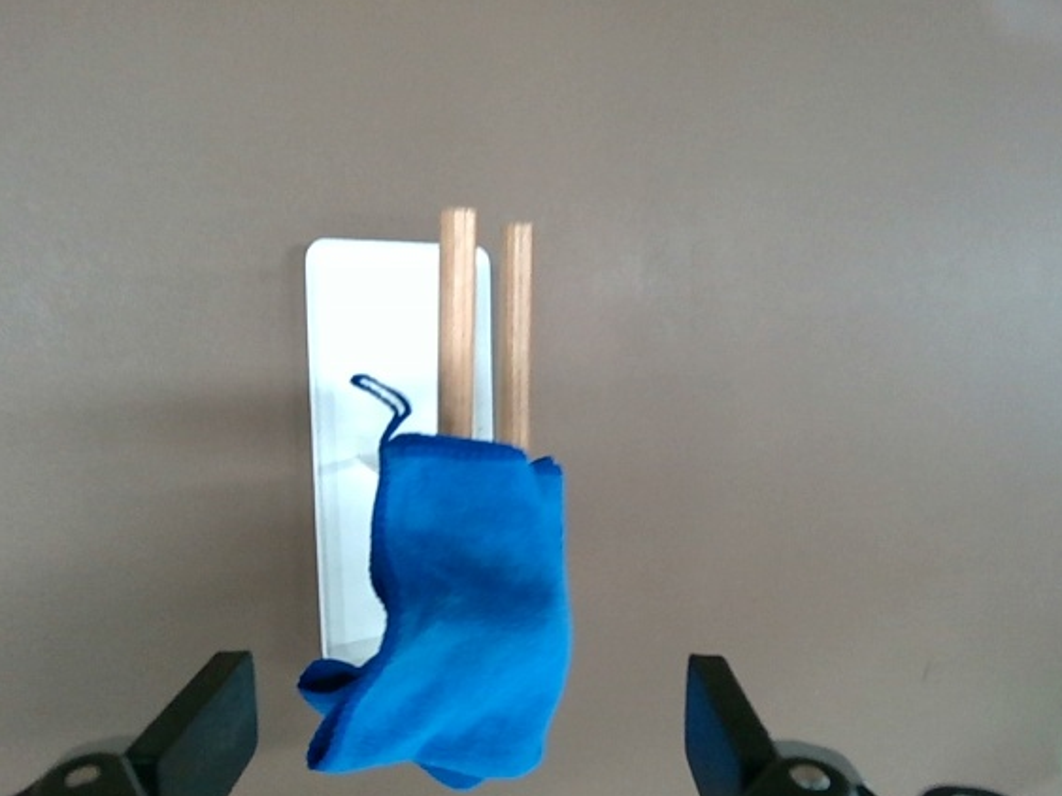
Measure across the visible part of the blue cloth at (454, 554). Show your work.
Actual size ≈ 12.9 cm
Endpoints: (417, 763), (475, 441)
Apparent size = √((475 − 417)² + (763 − 441)²) = 327 px
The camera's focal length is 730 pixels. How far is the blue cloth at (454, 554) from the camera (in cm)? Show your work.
Distance from the camera = focal length × actual size ÷ apparent size = 730 × 12.9 ÷ 327 = 28.8 cm
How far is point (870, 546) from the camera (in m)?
0.624
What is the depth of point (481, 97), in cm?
43.4
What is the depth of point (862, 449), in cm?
60.9
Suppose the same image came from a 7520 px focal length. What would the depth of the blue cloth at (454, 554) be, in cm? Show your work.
Distance from the camera = focal length × actual size ÷ apparent size = 7520 × 12.9 ÷ 327 = 296.7 cm
